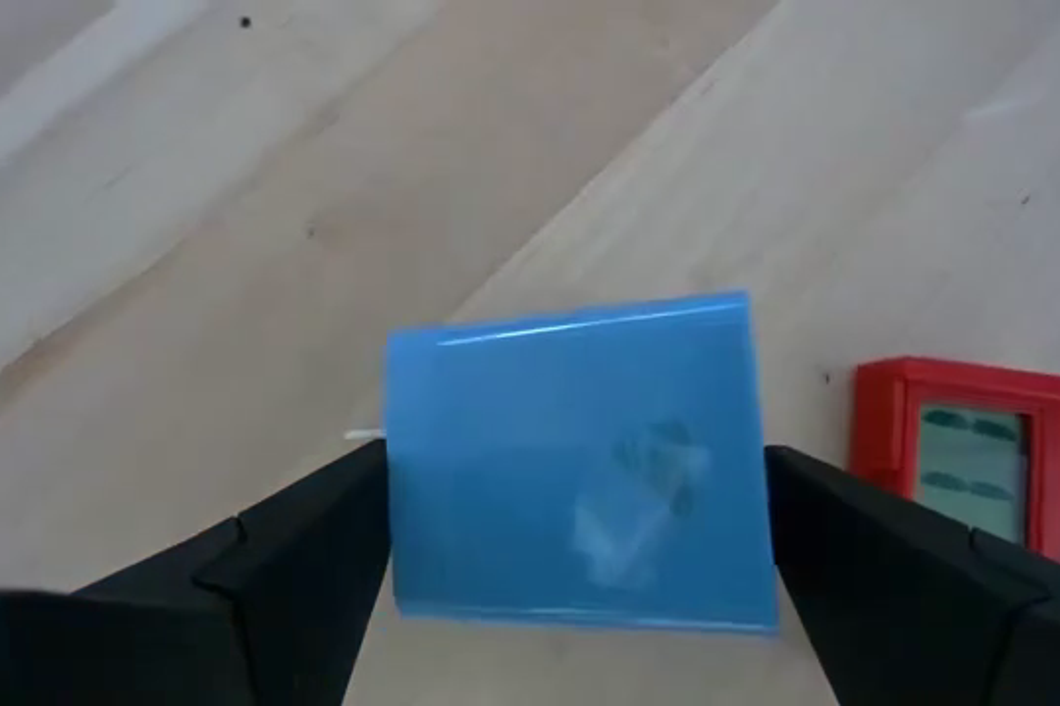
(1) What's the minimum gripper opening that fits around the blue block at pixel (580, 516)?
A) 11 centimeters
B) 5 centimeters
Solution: B
